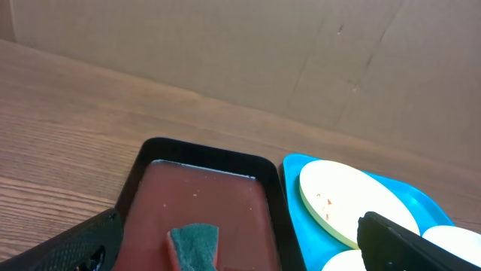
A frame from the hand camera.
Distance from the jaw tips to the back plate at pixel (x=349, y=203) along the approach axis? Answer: About 23.5 centimeters.
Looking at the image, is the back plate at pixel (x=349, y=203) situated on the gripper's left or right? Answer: Right.
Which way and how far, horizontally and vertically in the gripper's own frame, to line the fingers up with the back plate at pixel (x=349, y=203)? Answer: Right by 17.5 centimeters, then down by 19.8 centimeters.
